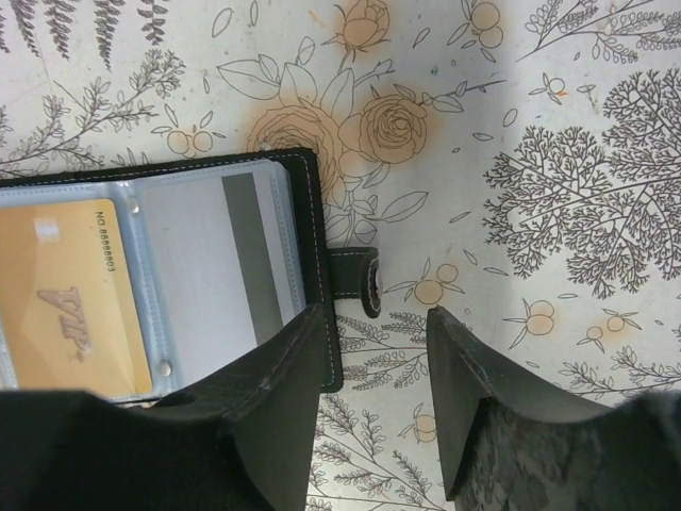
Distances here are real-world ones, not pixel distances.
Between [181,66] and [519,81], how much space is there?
132 mm

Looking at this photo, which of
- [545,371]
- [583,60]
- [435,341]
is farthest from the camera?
[545,371]

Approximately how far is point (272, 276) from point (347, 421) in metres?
0.073

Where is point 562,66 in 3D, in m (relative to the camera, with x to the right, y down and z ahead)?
(0.082, -0.070, 0.164)

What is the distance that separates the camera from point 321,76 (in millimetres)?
180

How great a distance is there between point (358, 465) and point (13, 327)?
16.0 cm

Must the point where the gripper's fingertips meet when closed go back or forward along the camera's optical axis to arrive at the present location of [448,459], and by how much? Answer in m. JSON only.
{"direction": "back", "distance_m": 0.045}

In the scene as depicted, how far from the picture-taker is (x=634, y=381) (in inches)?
7.13

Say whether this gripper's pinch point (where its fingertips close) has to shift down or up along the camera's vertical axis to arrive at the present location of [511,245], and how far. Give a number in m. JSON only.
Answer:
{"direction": "up", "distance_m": 0.024}

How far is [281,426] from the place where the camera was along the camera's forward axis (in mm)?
84

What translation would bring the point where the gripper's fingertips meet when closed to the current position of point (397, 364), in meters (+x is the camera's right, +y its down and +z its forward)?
(0.013, 0.027, 0.048)

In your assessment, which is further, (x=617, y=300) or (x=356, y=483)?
(x=356, y=483)

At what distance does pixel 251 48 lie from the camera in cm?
18.2

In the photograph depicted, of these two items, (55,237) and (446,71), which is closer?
(446,71)

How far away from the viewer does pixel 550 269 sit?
17.8 centimetres

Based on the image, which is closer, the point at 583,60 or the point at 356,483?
the point at 583,60

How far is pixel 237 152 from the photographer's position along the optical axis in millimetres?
191

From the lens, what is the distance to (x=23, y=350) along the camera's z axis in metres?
0.206

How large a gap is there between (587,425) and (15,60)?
24.1cm

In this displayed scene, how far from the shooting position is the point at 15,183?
0.207 m

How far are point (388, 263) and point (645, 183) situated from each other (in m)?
0.104

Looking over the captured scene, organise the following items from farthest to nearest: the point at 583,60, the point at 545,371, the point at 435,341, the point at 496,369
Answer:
the point at 545,371
the point at 583,60
the point at 435,341
the point at 496,369

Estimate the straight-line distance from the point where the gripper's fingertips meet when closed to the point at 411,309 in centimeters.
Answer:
4.6

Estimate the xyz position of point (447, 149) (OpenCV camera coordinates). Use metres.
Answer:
(0.042, -0.041, 0.177)

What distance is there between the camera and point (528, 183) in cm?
17.4

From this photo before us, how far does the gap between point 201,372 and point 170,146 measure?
99 millimetres

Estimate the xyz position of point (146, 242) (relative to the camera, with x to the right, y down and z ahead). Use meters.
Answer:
(-0.083, -0.006, 0.204)
